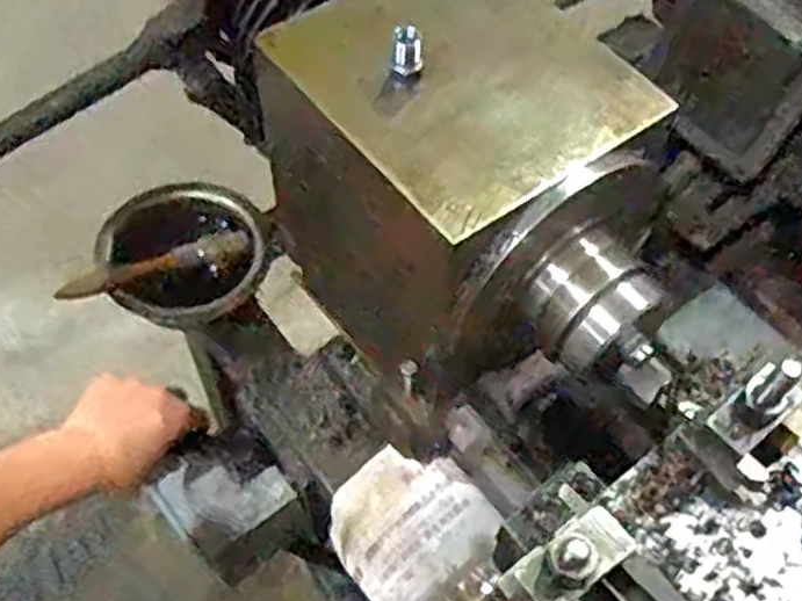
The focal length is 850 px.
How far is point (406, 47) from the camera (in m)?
0.417
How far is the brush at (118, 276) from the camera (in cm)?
67.1
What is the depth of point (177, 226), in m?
0.661
